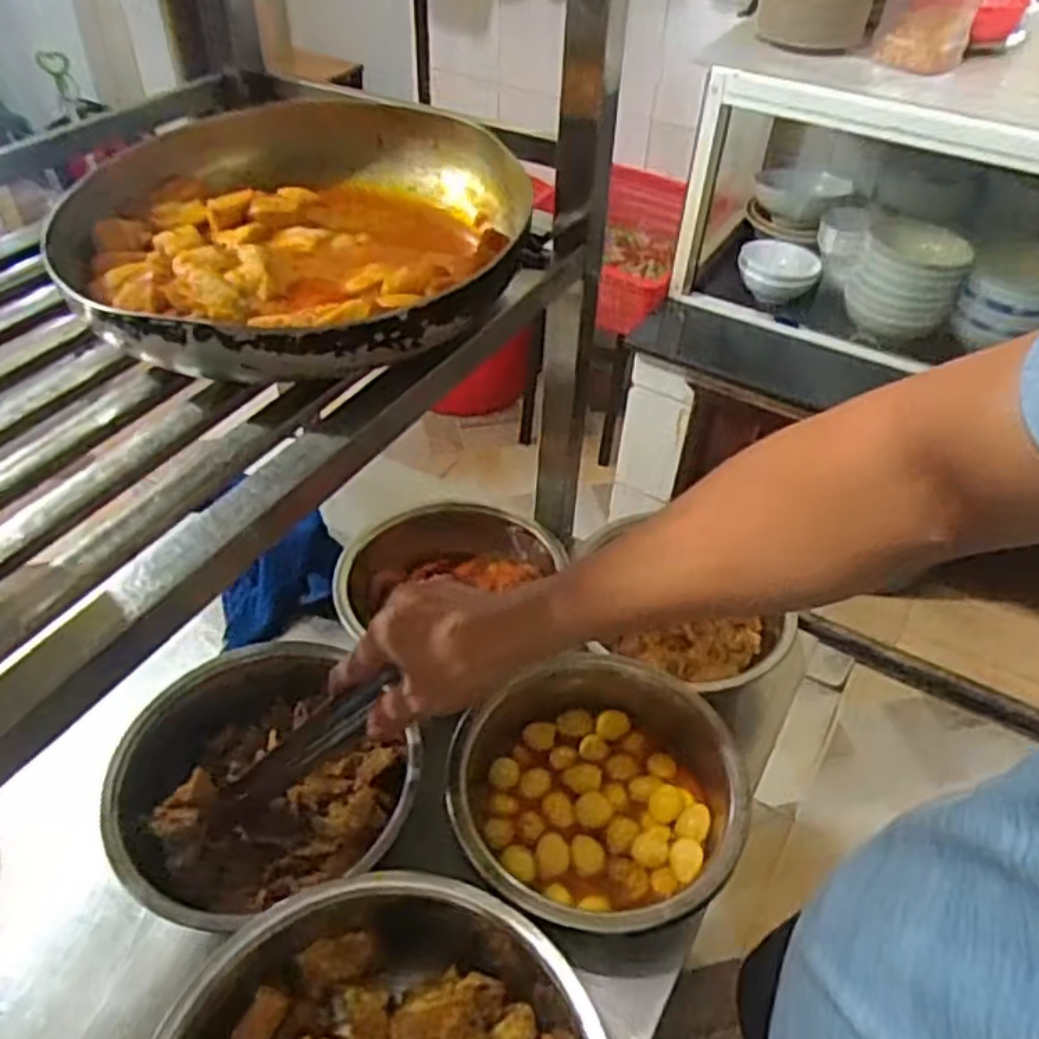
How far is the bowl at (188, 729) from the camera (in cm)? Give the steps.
Opposite edges: (103, 783), (419, 783)
Actual size ~ 21.7 cm
Size in pixels = 419 - 103 = 316 px
Focal length ~ 830 px
Depth = focal length * actual size / size in pixels = 830 * 21.7 / 316 = 57.0 cm
